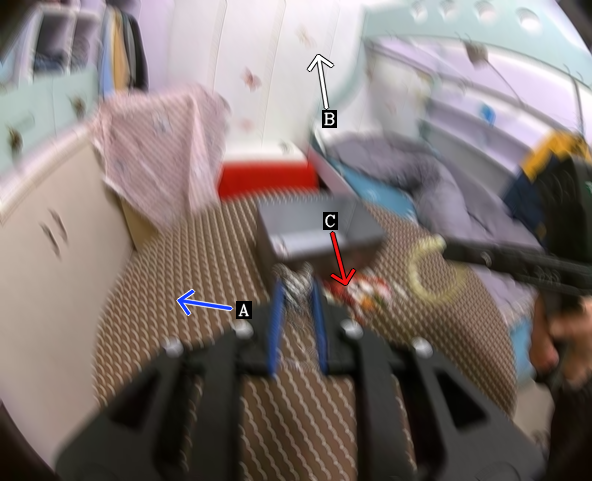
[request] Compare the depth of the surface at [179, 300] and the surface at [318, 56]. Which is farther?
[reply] The surface at [318, 56].
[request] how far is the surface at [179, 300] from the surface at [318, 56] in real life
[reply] 173.9 cm.
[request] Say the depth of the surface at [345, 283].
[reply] 26.9 cm.
